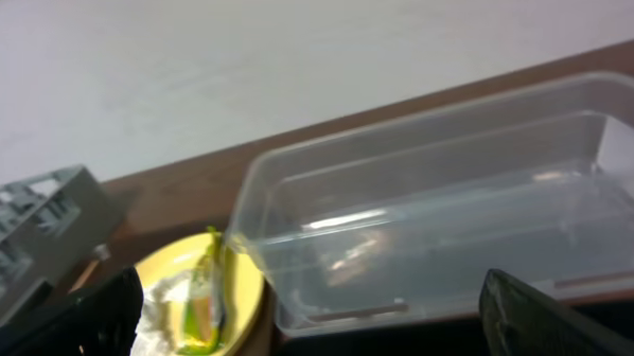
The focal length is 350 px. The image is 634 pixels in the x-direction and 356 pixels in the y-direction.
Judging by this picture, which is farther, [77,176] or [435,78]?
[435,78]

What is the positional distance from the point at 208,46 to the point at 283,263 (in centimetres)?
44.2

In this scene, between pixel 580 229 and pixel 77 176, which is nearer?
pixel 580 229

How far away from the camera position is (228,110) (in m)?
0.612

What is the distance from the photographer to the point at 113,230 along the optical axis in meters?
0.519

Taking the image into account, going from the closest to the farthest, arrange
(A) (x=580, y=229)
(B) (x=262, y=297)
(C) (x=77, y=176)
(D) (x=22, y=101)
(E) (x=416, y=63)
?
(A) (x=580, y=229) → (B) (x=262, y=297) → (C) (x=77, y=176) → (E) (x=416, y=63) → (D) (x=22, y=101)

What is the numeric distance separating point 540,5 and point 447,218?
1.582 ft

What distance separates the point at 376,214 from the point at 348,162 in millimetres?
64

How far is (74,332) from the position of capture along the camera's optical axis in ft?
0.225

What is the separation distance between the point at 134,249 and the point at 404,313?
1.168ft

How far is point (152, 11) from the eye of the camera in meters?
0.527

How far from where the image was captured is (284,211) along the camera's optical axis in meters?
0.361

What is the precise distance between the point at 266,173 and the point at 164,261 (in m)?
0.175

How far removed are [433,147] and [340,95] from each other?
0.970ft

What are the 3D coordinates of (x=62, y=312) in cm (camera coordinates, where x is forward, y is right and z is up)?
(6.8, -5.1, -2.7)

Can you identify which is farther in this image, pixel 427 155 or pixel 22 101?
pixel 22 101

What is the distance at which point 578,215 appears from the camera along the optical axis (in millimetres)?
220

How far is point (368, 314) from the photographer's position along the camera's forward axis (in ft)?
0.906

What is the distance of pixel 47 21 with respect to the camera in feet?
1.765

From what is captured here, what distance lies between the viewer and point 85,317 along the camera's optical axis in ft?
0.235

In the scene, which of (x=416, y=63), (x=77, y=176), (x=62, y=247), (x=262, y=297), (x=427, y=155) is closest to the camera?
(x=262, y=297)

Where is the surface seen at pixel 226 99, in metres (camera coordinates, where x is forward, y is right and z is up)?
(0.601, -0.160, 0.140)

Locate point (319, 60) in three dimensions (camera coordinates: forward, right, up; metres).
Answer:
(0.565, 0.004, 0.193)
